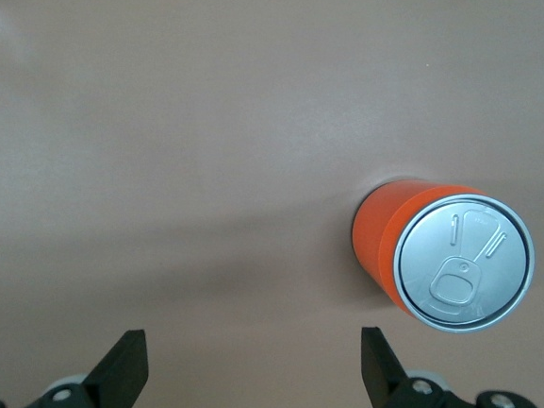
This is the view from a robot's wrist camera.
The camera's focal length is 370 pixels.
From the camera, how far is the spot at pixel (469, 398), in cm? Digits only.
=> 65.5
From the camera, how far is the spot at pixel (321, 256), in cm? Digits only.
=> 63.2
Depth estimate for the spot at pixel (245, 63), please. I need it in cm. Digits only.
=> 59.9
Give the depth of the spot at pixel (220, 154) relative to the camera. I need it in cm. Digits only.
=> 61.6
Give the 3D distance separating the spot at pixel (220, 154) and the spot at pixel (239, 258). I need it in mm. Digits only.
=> 181
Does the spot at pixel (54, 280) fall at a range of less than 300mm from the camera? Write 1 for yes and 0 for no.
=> 0
